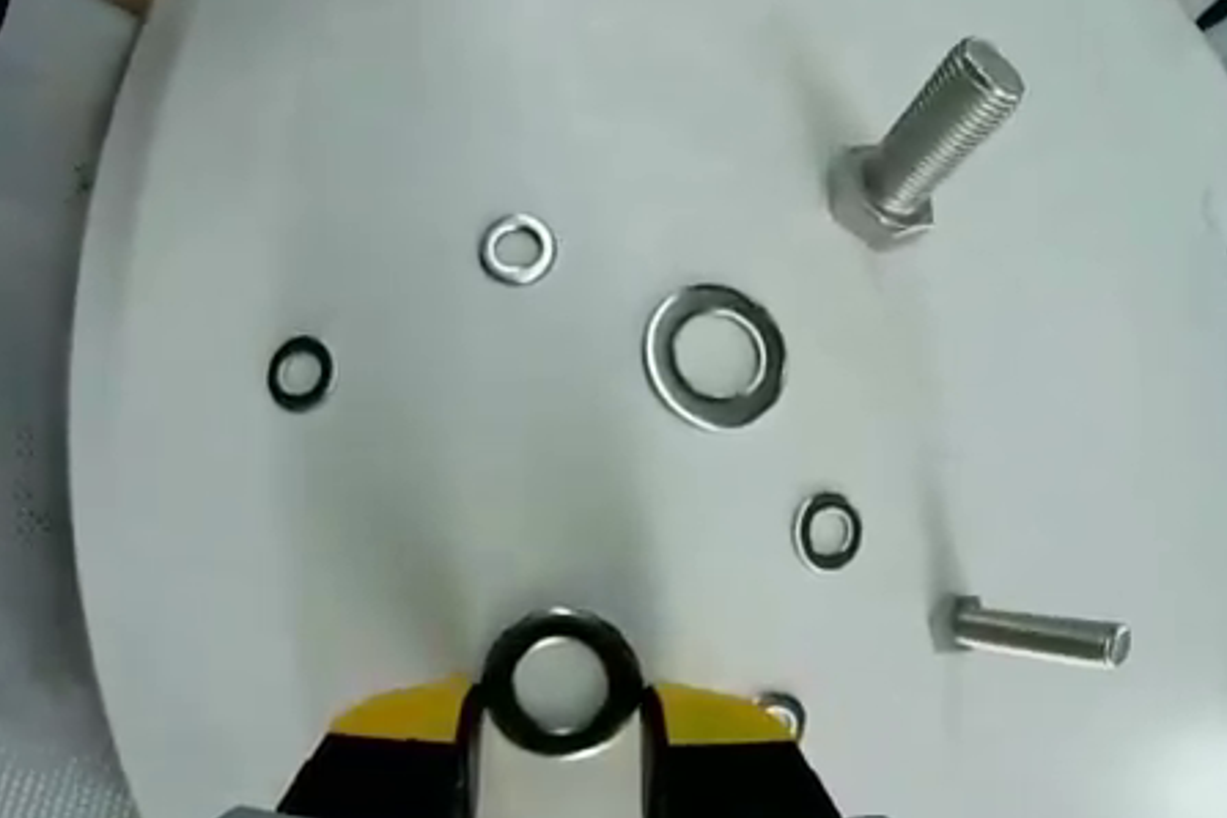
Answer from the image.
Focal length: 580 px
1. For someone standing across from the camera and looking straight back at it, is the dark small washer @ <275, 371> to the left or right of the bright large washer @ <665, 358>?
right
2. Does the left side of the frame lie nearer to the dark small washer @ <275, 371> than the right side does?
yes
